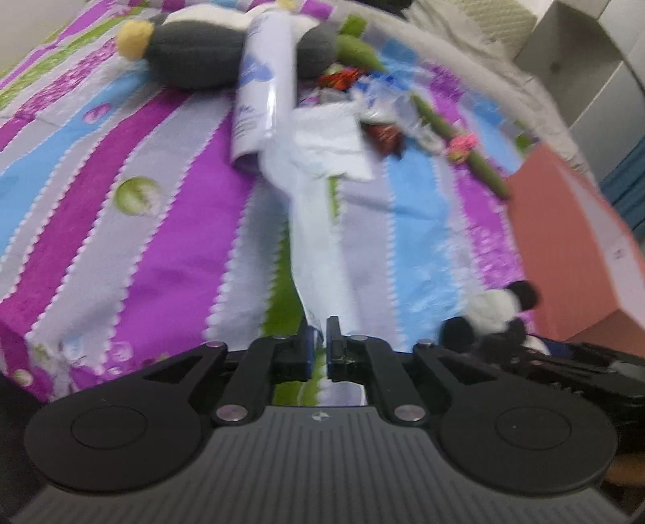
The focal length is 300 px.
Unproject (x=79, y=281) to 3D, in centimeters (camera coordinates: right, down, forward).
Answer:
(-17.2, 2.0, 16.2)

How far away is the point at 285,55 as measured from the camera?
270mm

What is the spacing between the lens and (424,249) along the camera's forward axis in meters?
0.29

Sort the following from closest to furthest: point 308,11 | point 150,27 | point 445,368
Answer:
point 445,368, point 150,27, point 308,11

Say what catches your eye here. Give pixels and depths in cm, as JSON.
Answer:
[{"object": "pale blue face mask", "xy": [319, 242], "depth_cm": 17.9}]

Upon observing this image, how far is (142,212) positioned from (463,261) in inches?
12.27

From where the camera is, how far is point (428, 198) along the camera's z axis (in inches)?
12.97

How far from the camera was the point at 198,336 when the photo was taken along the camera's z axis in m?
0.18

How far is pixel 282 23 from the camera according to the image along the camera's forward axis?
275 mm

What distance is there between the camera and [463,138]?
41.1 centimetres

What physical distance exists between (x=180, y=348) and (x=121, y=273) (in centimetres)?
7.0

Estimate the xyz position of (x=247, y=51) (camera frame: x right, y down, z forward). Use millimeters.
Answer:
(-79, -216, 262)

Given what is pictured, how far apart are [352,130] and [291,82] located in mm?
100

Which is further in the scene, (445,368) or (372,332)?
(372,332)

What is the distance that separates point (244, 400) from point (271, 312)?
5.52 inches

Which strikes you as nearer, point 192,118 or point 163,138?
point 163,138

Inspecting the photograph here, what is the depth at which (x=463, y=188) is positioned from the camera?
389 millimetres

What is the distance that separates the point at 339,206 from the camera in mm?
282
